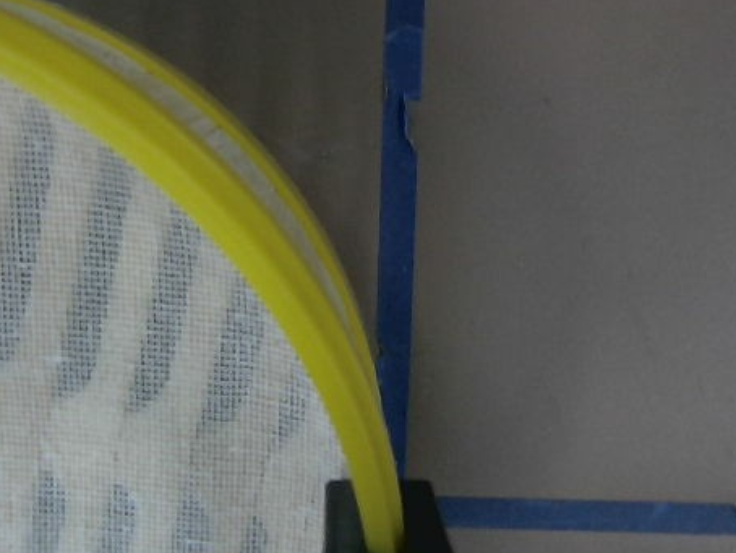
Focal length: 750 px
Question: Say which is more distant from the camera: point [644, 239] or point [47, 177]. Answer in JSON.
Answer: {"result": "point [644, 239]"}

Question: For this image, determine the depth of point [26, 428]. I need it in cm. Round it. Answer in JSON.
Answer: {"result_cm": 18}

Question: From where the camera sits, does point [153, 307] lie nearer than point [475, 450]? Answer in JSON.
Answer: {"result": true}

